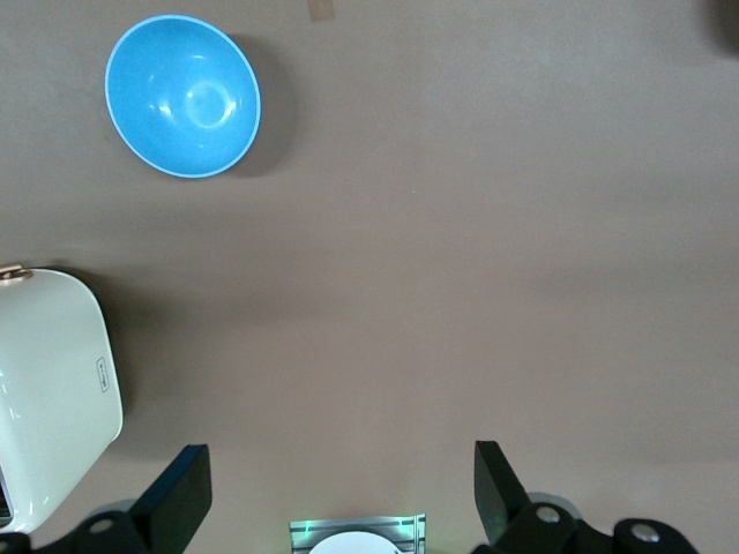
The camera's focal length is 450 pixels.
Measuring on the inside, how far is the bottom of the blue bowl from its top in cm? 4.7
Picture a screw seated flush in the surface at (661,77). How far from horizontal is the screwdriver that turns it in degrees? 90
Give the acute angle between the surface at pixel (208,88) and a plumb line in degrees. 83
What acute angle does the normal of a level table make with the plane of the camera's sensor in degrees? 71
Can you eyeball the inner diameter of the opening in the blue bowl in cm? 12.6
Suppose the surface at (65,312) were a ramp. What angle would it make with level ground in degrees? 86
